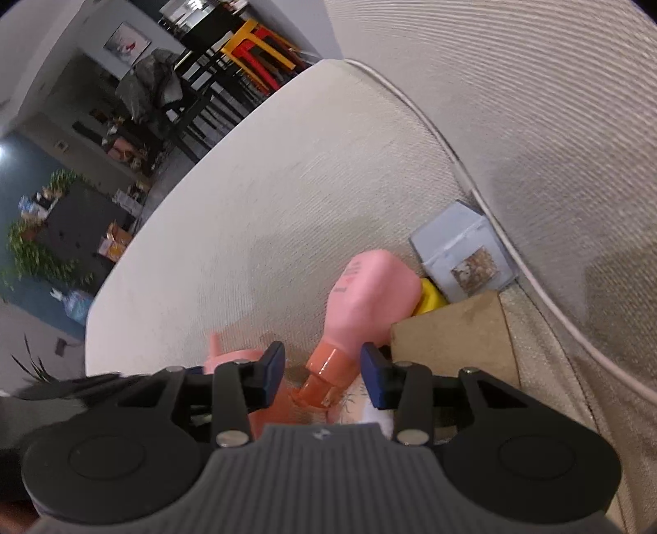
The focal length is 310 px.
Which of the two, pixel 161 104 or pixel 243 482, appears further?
pixel 161 104

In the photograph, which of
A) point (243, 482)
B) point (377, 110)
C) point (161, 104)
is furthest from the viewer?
point (161, 104)

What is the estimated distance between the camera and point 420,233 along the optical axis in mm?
177

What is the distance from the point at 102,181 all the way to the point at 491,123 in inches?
161.86

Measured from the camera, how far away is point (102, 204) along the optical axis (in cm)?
255.2

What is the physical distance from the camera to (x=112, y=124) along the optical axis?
11.497 feet

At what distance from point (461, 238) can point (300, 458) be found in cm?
14.0

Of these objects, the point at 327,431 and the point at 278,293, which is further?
the point at 278,293

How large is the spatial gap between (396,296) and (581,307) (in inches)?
3.66

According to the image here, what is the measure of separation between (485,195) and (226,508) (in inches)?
7.01

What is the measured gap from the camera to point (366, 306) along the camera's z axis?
15.2cm

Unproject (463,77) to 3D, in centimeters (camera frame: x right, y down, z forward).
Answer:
(6.6, -9.5, 11.2)

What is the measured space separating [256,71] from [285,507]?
200.6 centimetres

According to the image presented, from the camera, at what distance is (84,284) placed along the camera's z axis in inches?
82.50

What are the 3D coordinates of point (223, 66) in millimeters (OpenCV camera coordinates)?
(-732, -1505, 1724)

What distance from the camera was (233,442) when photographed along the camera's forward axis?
55 millimetres

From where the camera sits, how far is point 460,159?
16.5 centimetres

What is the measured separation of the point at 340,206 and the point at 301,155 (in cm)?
5.9

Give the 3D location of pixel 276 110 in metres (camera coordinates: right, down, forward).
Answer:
(-0.047, -0.160, 0.260)

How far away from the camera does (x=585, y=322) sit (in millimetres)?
93

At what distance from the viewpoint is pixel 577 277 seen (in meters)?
0.093

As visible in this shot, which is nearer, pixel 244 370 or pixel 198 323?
pixel 244 370

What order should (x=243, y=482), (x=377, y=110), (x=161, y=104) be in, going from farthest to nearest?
(x=161, y=104) > (x=377, y=110) > (x=243, y=482)
